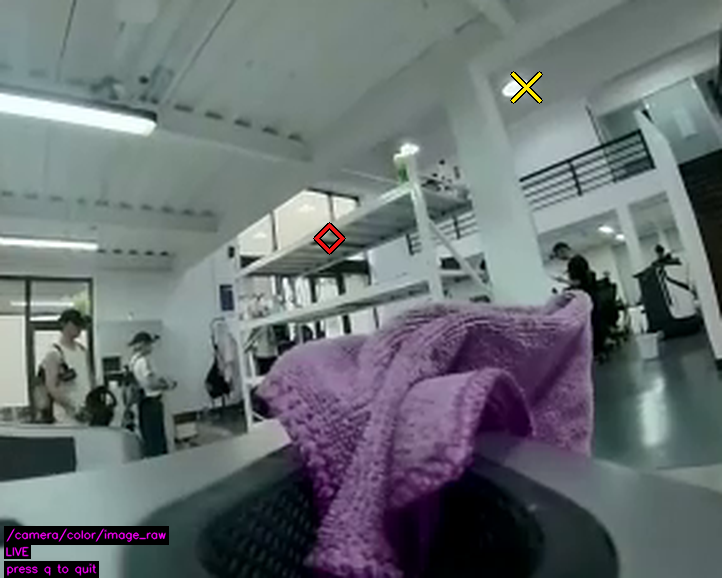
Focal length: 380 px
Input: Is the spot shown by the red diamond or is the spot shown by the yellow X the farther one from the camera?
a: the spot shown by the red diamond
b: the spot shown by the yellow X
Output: b
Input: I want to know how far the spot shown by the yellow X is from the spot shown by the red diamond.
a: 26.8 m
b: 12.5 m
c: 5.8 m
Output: c
